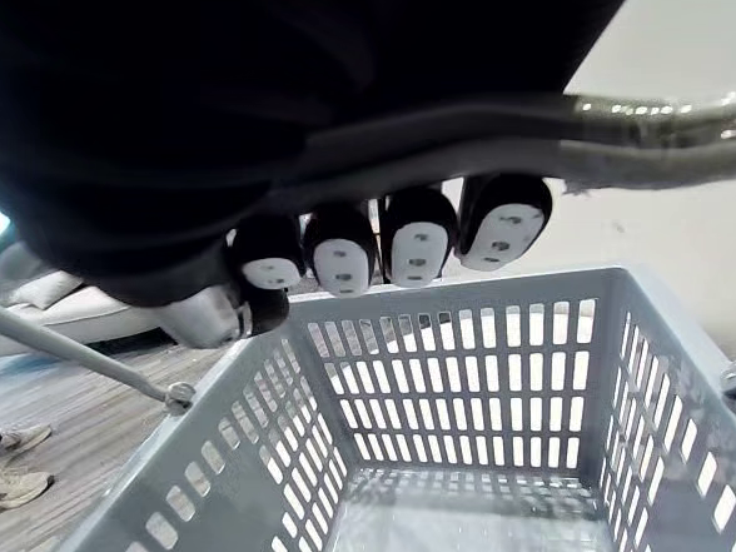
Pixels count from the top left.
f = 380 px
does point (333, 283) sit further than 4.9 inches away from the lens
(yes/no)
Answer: no
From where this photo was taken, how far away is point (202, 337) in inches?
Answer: 3.5
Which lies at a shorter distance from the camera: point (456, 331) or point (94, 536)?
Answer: point (94, 536)
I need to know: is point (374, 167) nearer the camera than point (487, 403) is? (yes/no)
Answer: yes
